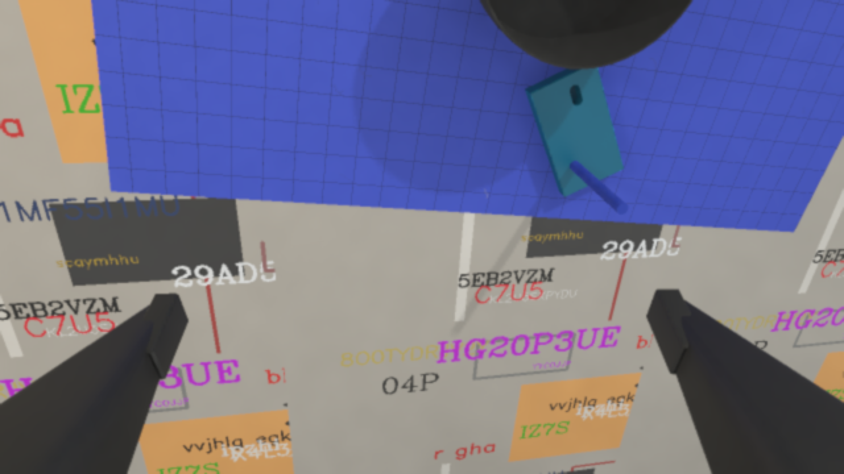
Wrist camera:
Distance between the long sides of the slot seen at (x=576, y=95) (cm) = 0.5
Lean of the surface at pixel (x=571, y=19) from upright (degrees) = 90
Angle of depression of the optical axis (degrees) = 59
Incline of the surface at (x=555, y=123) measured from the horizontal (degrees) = 0
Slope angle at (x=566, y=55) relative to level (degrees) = 83
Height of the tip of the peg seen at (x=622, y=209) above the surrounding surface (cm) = 5.2
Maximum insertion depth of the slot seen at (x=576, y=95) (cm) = 0.7
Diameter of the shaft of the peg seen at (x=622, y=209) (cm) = 0.5
